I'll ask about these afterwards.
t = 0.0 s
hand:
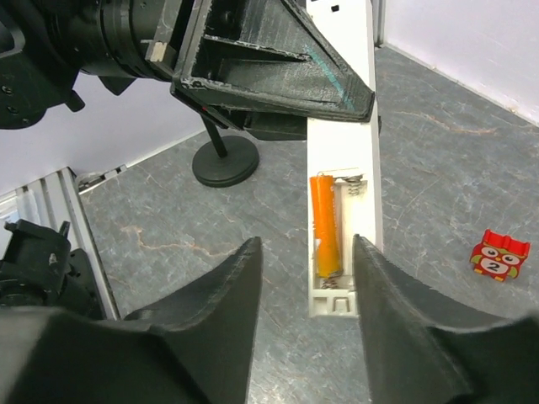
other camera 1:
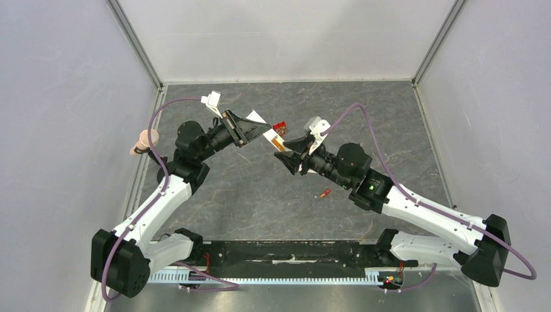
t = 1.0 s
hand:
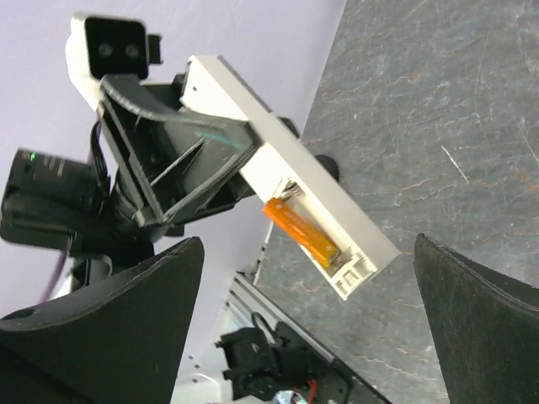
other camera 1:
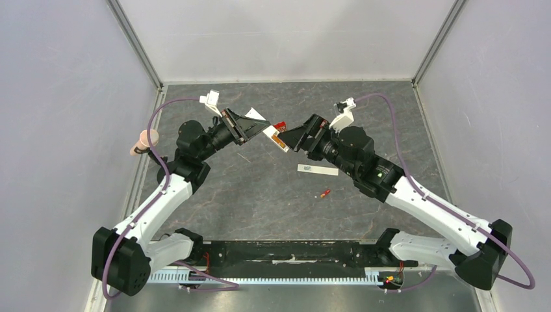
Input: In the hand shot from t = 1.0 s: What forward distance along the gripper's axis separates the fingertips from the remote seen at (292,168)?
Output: 4.2 cm more.
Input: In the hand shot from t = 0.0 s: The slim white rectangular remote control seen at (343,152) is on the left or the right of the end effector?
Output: Right, judging by the image.
